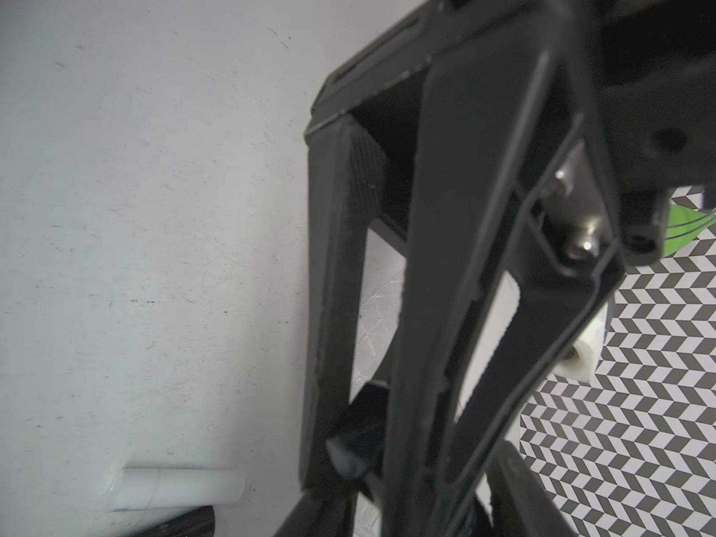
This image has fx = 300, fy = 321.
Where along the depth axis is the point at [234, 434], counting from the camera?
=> It's about 23.7 cm away.
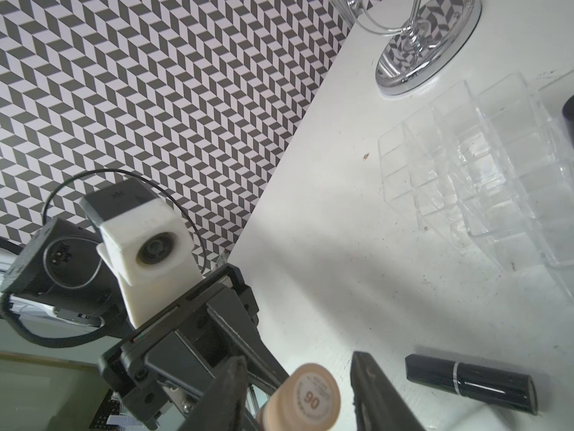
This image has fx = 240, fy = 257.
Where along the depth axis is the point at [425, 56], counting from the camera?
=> It's about 34.9 cm away.
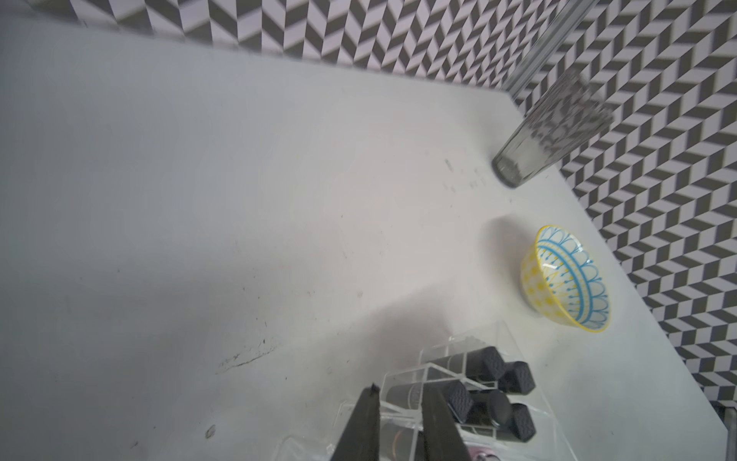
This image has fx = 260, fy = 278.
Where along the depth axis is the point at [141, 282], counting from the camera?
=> It's about 17.0 cm away.
